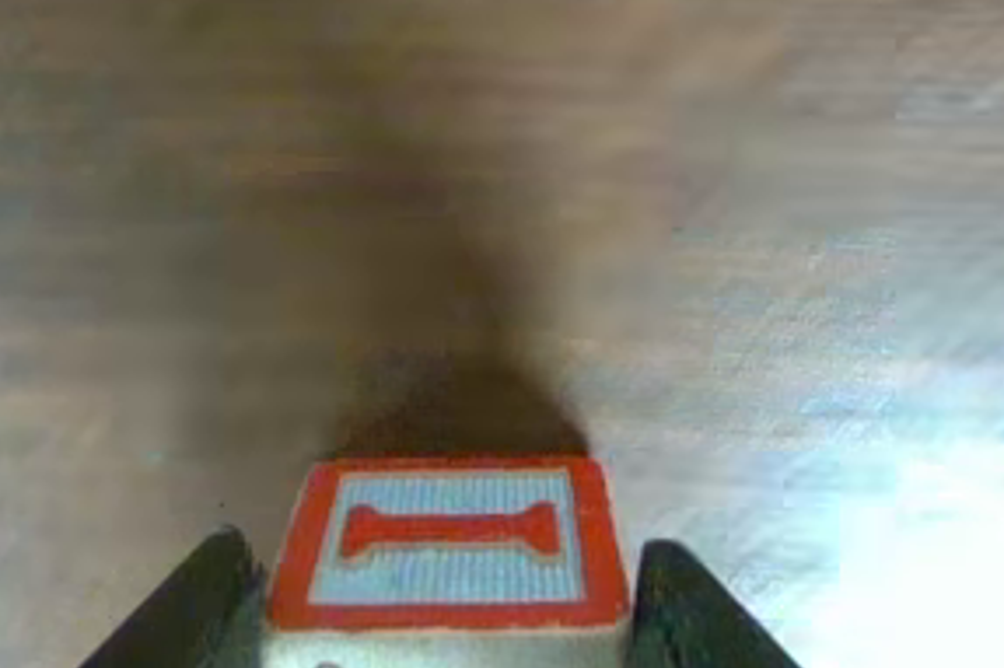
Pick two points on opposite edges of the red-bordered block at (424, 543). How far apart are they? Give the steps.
Physical size ≈ 2.7 cm
Edges: (288, 543), (613, 543)
Apparent size = 613 - 288 = 325 px
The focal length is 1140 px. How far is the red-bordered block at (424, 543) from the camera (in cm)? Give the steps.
Distance from the camera = focal length × physical size / apparent size = 1140 × 2.7 / 325 = 9.5 cm
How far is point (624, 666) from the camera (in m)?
0.084
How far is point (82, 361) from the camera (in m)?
0.115
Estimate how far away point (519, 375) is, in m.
0.113
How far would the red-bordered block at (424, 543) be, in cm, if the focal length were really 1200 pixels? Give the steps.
Distance from the camera = focal length × physical size / apparent size = 1200 × 2.7 / 325 = 10.0 cm
